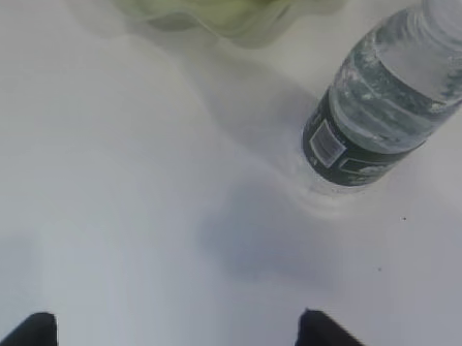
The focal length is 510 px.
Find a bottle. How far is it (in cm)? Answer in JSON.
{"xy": [385, 97], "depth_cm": 24.3}
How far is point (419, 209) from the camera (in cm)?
35.1
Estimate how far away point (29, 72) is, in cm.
37.2
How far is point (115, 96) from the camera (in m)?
0.37
